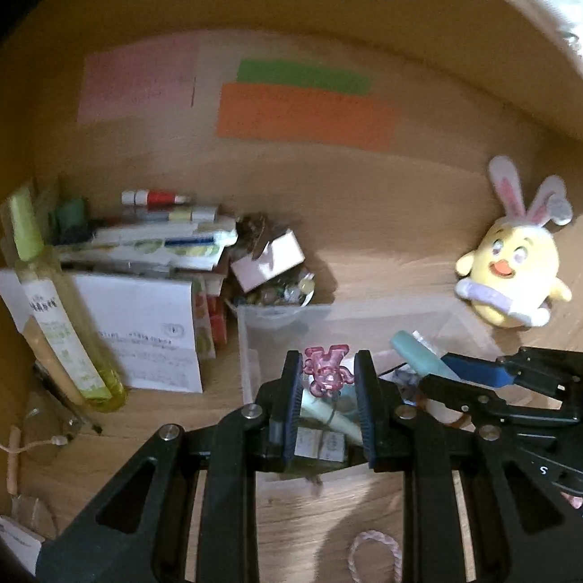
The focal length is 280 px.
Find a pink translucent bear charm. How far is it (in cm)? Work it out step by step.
Location: (327, 375)
Edges: (325, 351), (330, 398)
Apparent size = √((330 - 325)² + (398 - 351)²) = 47 px
True size ≈ 2.3 cm
Distance from the camera = focal length · true size / apparent size = 280 · 2.3 / 47 = 13.7 cm
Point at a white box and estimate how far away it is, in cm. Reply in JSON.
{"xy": [146, 331], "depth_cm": 19.0}
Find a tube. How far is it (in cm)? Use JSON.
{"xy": [415, 354], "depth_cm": 18.8}
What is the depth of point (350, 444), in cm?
20.0
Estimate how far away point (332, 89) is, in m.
0.248
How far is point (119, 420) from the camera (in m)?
0.190
